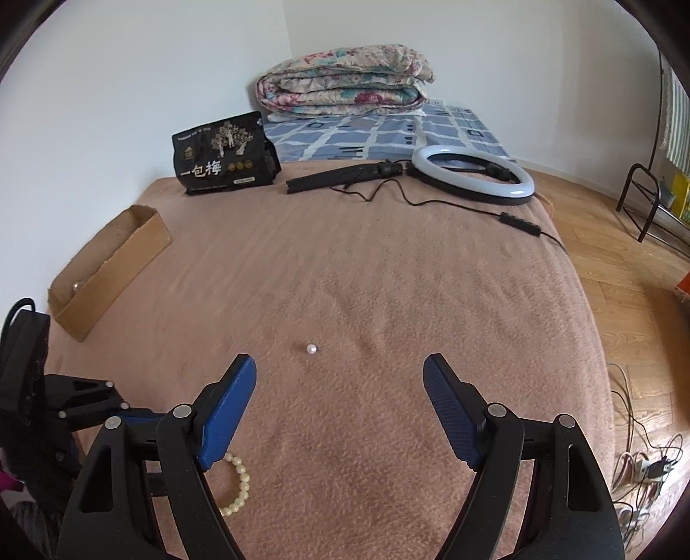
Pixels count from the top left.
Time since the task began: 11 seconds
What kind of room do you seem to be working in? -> I seem to be working in a bedroom.
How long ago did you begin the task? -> I began the task 11 seconds ago.
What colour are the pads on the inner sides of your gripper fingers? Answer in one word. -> Blue
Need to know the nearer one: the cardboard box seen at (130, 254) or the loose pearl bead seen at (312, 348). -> loose pearl bead
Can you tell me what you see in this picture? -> I see my gripper over a pinkish-brown cover with a pearl-like bead, a beaded loop, an open cardboard box, a black printed bag and a ring light on it, and a folded floral quilt behind them.
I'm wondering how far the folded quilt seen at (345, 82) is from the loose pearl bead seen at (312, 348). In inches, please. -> 41.6
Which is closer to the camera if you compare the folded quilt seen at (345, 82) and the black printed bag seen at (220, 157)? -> black printed bag
